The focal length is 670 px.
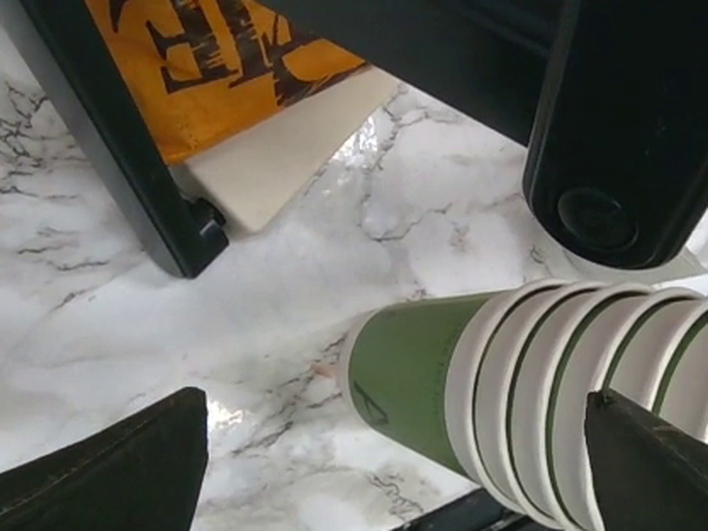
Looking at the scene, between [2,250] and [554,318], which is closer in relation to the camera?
[554,318]

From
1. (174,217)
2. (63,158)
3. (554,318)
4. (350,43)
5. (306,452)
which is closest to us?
(350,43)

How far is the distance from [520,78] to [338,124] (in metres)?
0.192

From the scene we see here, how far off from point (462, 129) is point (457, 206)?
0.042 meters

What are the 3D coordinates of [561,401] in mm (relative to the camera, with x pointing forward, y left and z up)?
(186, -60, -39)

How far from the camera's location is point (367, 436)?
1.069 feet

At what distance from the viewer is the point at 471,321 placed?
0.232m

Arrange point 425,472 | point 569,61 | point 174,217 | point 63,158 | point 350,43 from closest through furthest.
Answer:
point 569,61, point 350,43, point 174,217, point 63,158, point 425,472

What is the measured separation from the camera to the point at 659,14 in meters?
0.064

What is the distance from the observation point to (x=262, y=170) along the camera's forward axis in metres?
0.269

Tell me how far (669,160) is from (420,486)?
29.6cm

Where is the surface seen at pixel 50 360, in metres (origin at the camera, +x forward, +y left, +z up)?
(0.255, 0.112, -0.036)

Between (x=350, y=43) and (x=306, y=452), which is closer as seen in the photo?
(x=350, y=43)

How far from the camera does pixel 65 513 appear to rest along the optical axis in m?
0.092

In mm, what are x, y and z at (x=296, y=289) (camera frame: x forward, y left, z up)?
(308, 26, -11)

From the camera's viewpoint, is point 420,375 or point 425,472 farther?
point 425,472

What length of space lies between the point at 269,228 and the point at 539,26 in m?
0.219

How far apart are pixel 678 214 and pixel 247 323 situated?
23.3cm

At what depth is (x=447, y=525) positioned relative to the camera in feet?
1.162

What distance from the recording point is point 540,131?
8.7cm

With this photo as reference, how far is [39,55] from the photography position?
181 mm

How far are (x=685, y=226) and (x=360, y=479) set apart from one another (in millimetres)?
267

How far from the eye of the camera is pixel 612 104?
0.249 ft
